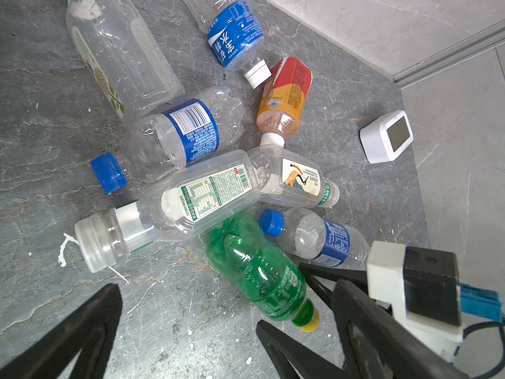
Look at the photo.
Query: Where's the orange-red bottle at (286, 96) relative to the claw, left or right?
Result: right
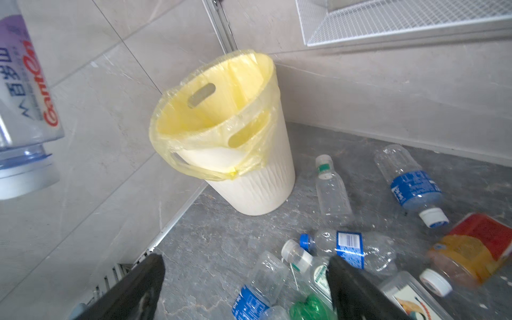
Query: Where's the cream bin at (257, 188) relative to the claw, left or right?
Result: right
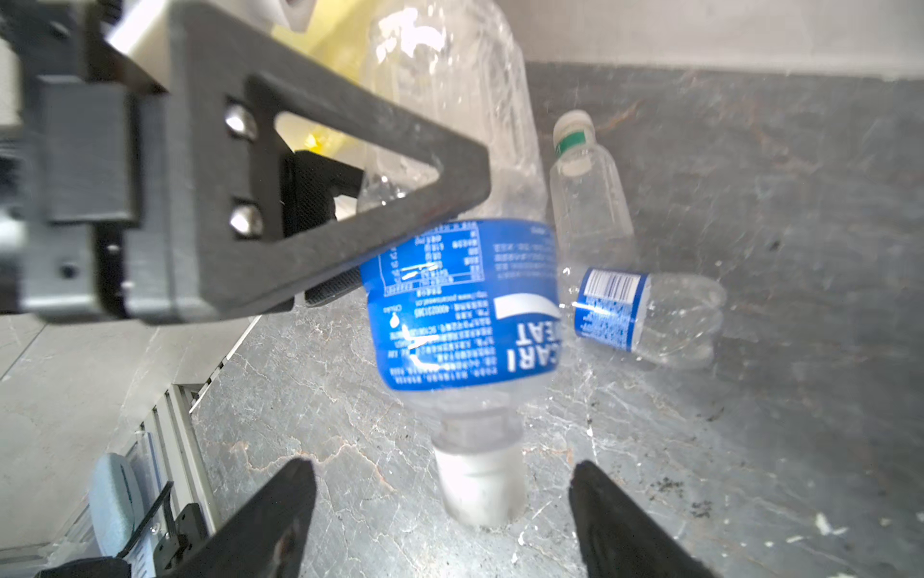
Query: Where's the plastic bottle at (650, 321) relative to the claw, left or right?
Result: right
